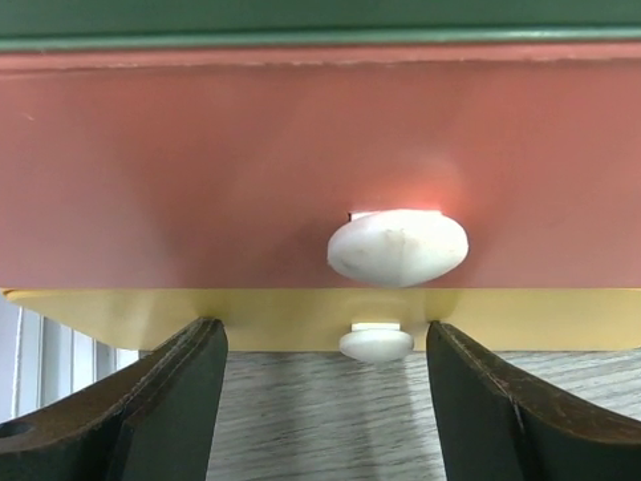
camera range to the surface at 274,416 - 0.181 m.
the surface at 93,343 depth estimate - 0.213 m.
farther from viewpoint the surface at 207,254 vs the surface at 110,76 - The surface at 207,254.
distance camera to the surface at 118,412 - 0.082 m.
the surface at 267,385 ↔ the surface at 576,273 distance - 0.115 m.
the surface at 267,385 depth value - 0.185 m.
